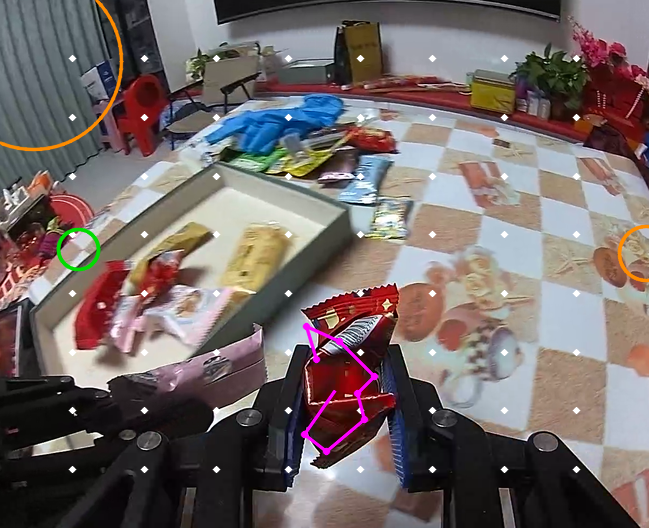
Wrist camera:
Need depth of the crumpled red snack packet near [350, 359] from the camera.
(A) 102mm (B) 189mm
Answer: A
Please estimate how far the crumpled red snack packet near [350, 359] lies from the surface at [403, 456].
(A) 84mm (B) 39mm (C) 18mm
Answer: B
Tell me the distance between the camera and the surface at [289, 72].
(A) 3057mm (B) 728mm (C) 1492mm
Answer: C
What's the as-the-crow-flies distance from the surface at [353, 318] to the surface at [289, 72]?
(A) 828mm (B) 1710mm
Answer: B
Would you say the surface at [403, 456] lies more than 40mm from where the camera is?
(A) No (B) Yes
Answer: B
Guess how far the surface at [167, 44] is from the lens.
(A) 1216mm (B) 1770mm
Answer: B
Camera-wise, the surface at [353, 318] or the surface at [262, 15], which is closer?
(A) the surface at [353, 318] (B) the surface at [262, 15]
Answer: A
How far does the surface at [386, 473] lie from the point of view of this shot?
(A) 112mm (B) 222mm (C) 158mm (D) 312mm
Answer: C
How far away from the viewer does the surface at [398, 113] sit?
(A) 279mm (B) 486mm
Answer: B
